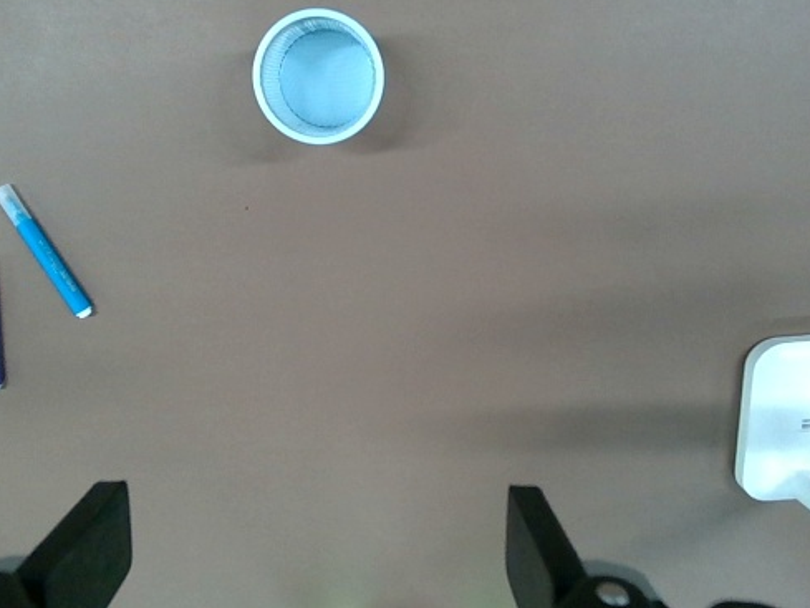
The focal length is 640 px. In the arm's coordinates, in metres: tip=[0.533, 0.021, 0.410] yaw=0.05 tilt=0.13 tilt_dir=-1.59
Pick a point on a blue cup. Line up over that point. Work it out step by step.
Blue cup: pixel (318, 65)
Where the gripper would land: (355, 223)
Gap right in the image ≈ -0.028 m
Gap up in the image ≈ 0.132 m
Image right, in the arm's axes = (cos(yaw), sin(yaw)) = (cos(0.05), sin(0.05)) = (0.999, 0.050)
Image up, in the arm's axes = (-sin(yaw), cos(yaw)) = (-0.050, 0.999)
Move = gap right × image right + gap up × image up = -0.028 × (0.999, 0.050) + 0.132 × (-0.050, 0.999) = (-0.035, 0.130) m
Goal = tip + move = (0.533, 0.021) + (-0.035, 0.130) = (0.498, 0.151) m
Length of the move = √((-0.035)² + 0.130²) = 0.135 m
Lined up already (within 0.02 m)? 0.135 ≥ 0.02, so no
